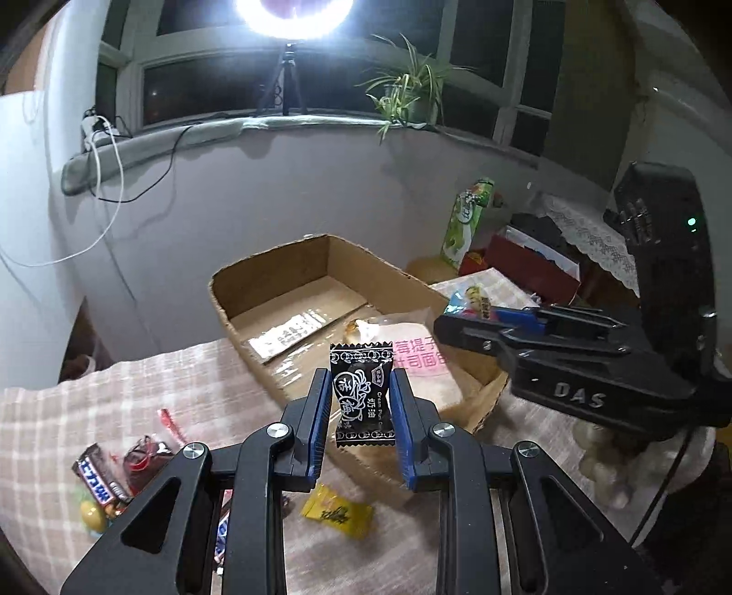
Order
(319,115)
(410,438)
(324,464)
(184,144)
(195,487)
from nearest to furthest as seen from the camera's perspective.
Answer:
(195,487), (410,438), (324,464), (184,144), (319,115)

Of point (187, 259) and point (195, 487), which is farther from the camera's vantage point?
point (187, 259)

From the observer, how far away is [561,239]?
870 mm

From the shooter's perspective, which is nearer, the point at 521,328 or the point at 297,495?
the point at 521,328

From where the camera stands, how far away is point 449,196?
801 millimetres

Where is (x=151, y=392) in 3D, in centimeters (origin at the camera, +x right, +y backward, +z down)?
(-19.3, -19.7, 8.0)

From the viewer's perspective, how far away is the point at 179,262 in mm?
532

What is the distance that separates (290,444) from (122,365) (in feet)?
0.857

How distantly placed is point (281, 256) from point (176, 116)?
45.04 inches

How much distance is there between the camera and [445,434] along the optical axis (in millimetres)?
76

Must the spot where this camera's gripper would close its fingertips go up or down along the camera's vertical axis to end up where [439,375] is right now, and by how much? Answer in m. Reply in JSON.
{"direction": "down", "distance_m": 0.021}

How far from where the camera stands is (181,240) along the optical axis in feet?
1.665

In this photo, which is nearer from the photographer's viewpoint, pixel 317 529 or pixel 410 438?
pixel 410 438

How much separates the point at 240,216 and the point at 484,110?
1806 mm

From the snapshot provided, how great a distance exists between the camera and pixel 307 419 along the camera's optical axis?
0.086 metres

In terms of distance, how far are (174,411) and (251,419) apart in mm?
73

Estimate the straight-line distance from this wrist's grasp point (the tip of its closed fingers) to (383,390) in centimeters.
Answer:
1.5

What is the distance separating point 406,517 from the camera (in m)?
0.157

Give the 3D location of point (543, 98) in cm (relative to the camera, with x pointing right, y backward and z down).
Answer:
(129.5, -126.5, -146.2)

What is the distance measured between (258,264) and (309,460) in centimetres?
24.5

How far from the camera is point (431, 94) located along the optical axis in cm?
52.0

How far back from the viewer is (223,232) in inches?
21.66

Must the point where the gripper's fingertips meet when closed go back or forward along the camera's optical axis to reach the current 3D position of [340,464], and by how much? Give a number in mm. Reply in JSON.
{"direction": "forward", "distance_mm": 46}

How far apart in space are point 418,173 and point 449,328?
0.665m

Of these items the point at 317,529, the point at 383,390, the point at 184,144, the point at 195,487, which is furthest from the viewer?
the point at 184,144

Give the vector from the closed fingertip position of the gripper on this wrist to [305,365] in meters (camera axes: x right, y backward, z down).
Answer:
(-0.050, -0.119, 0.021)

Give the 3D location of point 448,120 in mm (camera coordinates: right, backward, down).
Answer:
(534, -1400, -1131)
